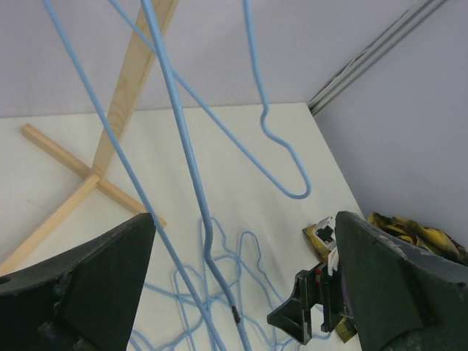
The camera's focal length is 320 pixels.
What's the sideways correction so the jaws line up with the wooden rack post @ [138, 58]? In inches, please.
Answer:
Left: 4.0 inches
The wooden rack post @ [138, 58] — depth? In inches, please.
Answer:
11.8 inches
